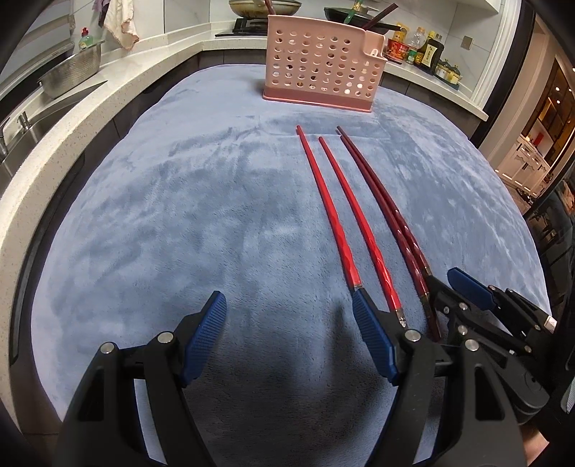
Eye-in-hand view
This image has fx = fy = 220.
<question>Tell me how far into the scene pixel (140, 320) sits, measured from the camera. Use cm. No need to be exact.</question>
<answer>12 centimetres</answer>
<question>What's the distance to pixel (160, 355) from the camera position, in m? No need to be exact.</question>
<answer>0.06 metres</answer>
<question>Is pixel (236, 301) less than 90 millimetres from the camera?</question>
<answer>No</answer>
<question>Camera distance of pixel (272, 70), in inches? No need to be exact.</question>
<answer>10 inches</answer>
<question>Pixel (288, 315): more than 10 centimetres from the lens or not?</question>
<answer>Yes</answer>
